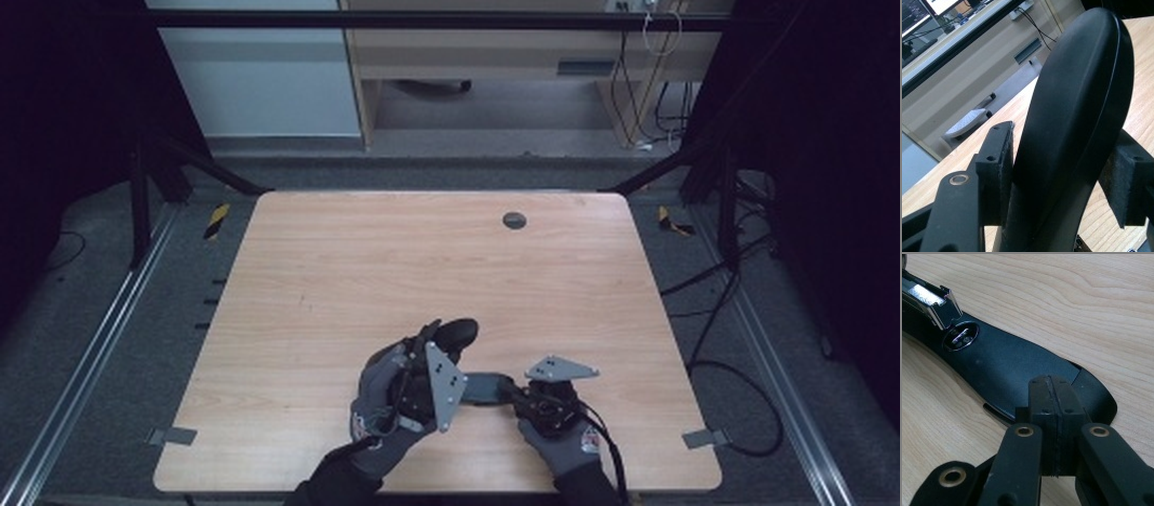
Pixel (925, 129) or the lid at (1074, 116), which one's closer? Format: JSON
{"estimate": "lid at (1074, 116)"}
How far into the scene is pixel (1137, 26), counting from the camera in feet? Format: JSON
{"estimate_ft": 1.6}
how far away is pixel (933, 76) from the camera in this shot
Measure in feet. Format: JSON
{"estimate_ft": 4.6}
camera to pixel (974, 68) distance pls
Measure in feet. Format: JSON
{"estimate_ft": 5.0}
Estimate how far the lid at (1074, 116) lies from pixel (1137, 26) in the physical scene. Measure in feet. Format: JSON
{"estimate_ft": 1.7}
